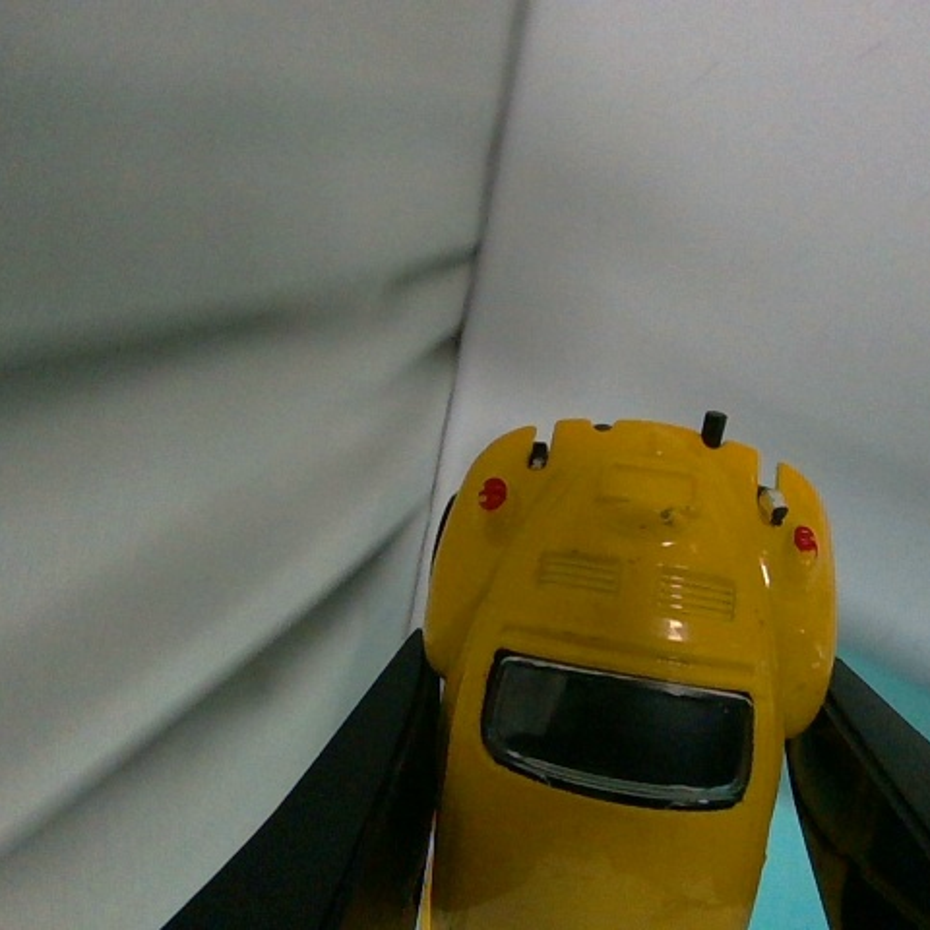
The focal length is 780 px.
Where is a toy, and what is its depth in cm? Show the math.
Position in the image: (630, 619)
Endpoints: (439, 673), (830, 670)
Apparent span = sqrt((830 - 439)^2 + (673 - 670)^2) = 391 px
Physical span: about 3.9 cm
Distance from the camera = focal length * physical span / apparent span = 780 * 3.9 / 391 = 7.8 cm
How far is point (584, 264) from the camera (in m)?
0.295
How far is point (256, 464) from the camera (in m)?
0.221
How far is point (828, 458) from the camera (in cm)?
27.6
